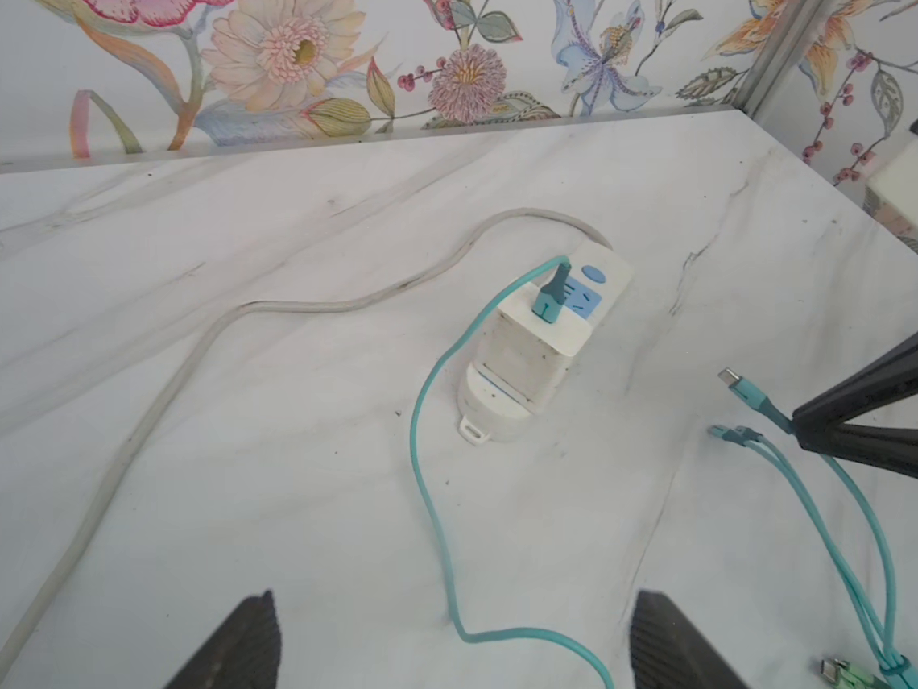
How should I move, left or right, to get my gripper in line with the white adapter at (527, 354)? Right.
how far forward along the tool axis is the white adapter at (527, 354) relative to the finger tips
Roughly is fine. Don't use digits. Two hundred three millimetres.
